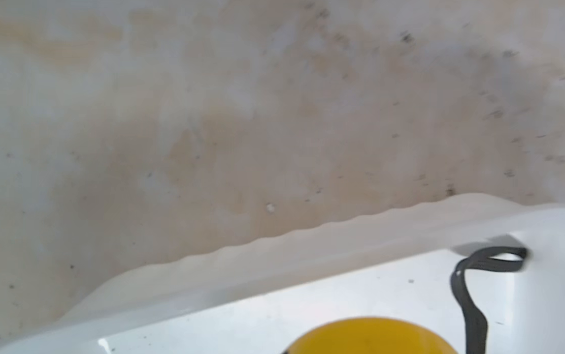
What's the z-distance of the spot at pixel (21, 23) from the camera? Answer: About 147 millimetres from the camera.
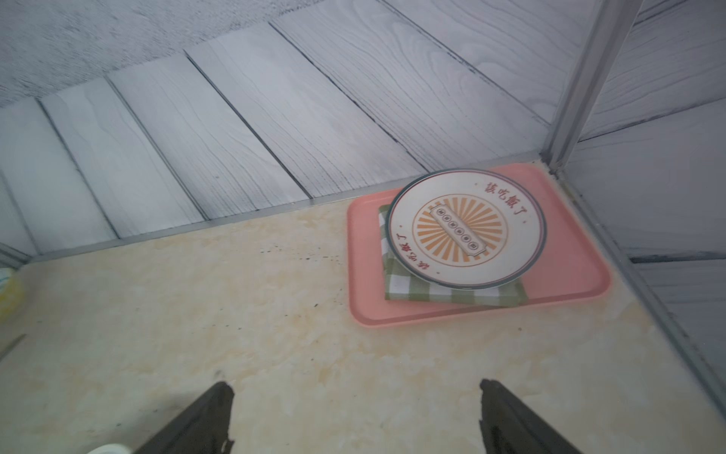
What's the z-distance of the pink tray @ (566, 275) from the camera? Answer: About 300 millimetres from the camera.
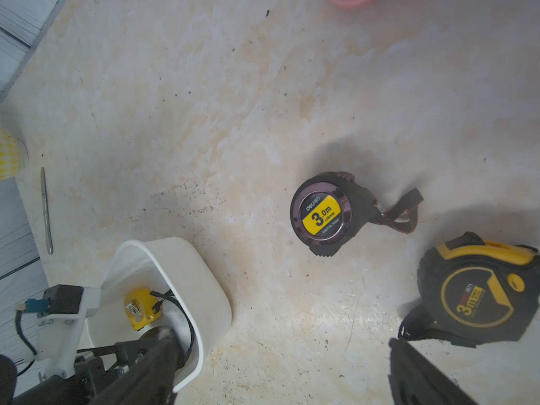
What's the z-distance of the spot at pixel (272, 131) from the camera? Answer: About 229 millimetres from the camera.
